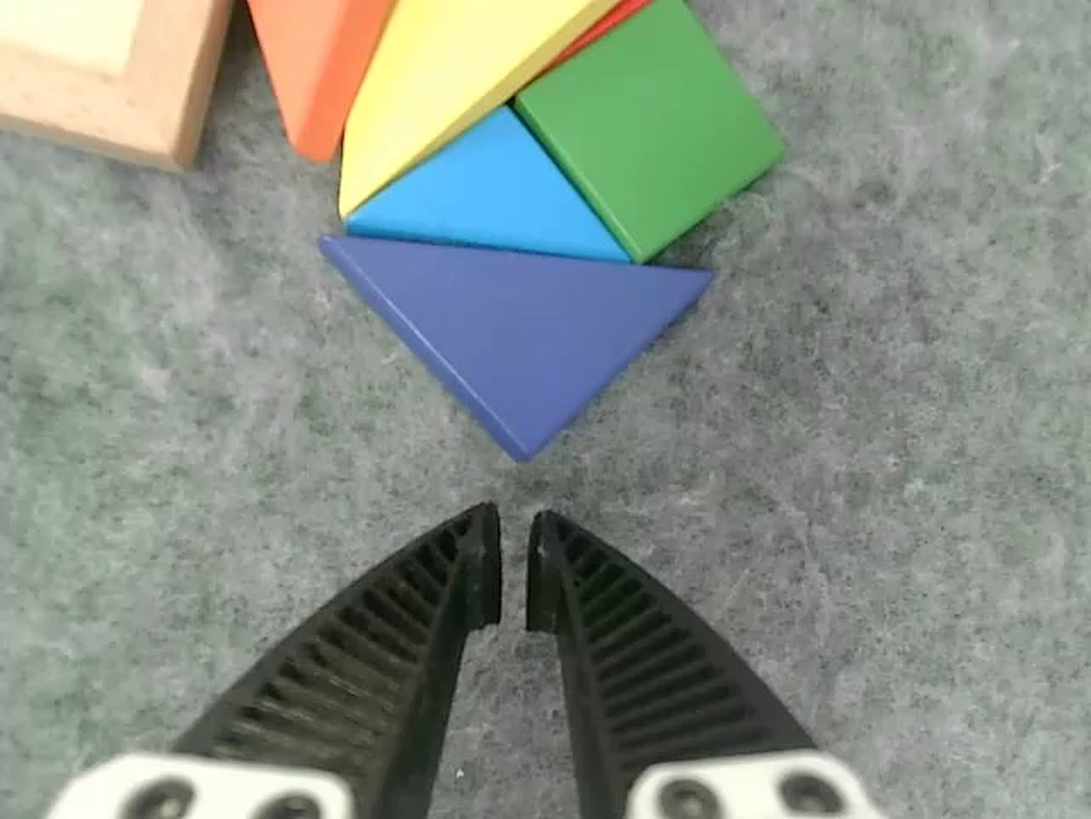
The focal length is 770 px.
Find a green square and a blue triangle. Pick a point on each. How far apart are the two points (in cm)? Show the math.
Green square: pixel (645, 118), depth ≈ 13.4 cm
Blue triangle: pixel (524, 333), depth ≈ 12.4 cm
Gap in the image plane ≈ 4.3 cm
Depth gap = 13.4 - 12.4 = 1.0 cm
Straight-line distance = √(gap in the image plane² + depth gap²) = √(4.3² + 1.0²) = 4.4 cm
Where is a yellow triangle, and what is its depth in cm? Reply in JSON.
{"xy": [452, 58], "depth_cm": 11.4}
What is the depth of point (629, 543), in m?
0.138
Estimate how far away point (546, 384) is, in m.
0.124
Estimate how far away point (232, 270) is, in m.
0.126
